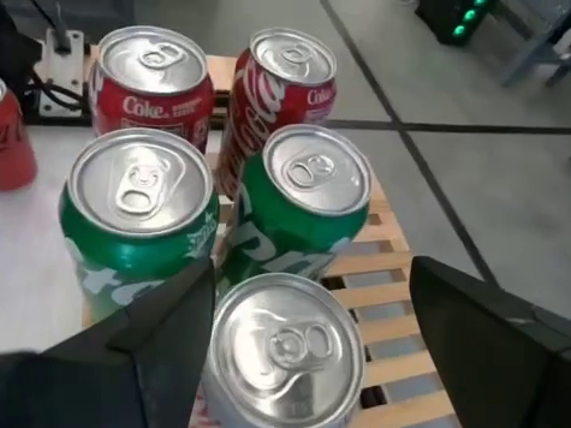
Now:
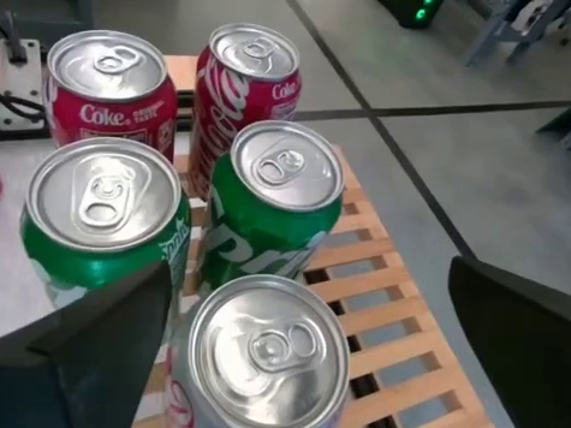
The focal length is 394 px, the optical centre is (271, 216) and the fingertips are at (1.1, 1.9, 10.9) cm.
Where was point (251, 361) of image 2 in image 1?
[268, 356]
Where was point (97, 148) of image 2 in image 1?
[137, 138]
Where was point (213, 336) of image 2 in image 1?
[232, 328]
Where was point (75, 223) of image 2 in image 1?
[110, 207]
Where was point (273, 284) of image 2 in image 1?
[295, 283]
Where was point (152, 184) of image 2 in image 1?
[185, 177]
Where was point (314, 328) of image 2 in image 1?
[331, 331]
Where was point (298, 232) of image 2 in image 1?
[323, 236]
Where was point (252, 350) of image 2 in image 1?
[269, 345]
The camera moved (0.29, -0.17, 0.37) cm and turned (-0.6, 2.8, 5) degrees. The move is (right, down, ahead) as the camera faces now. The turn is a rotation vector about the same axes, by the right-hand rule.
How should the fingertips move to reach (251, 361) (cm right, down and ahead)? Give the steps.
Same point in image 1: (268, 356)
Lens distortion: small
Without the rotation = (268, 356) rotated by (0.6, -2.8, -5) degrees = (261, 352)
Disparity in x = 261 - 251 = 10 px
Pixels from centre = 261 - 271 = -10 px
Depth = (focal length * move right - pixels from centre * move ahead) / disparity = (394 * 0.29 - (-10) * 0.37) / 10 = (114.26 - (-3.7)) / 10 = 117.96 / 10 = 11.8 cm
Right of the camera = (x - centre x) * depth / focal length = (251 - 271) * 11.8 / 394 = -0.6 cm
Down from the camera = (y - centre y) * depth / focal length = (361 - 216) * 11.8 / 394 = 4.3 cm
From the fingertips = (right, down, depth) - fingertips = (-0.6, 4.3, 11.8) - (1.1, 1.9, 10.9) = (-1.7, 2.4, 0.9) cm
Between the fingers? no
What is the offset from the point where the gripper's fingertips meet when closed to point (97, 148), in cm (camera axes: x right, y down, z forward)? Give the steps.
Same point in image 1: (137, 138)
Lens distortion: small
Without the rotation = (137, 138) rotated by (0.6, -2.8, -5) degrees = (108, 145)
Disparity in x = 108 - 97 = 11 px
Pixels from centre = 108 - 271 = -163 px
Depth = (focal length * move right - pixels from centre * move ahead) / disparity = (394 * 0.29 - (-163) * 0.37) / 11 = (114.26 - (-60.31)) / 11 = 174.57 / 11 = 15.9 cm
Right of the camera = (x - centre x) * depth / focal length = (97 - 271) * 15.9 / 394 = -7.0 cm
Down from the camera = (y - centre y) * depth / focal length = (148 - 216) * 15.9 / 394 = -2.7 cm
From the fingertips = (right, down, depth) - fingertips = (-7.0, -2.7, 15.9) - (1.1, 1.9, 10.9) = (-8.1, -4.6, 5.0) cm
Between the fingers? no
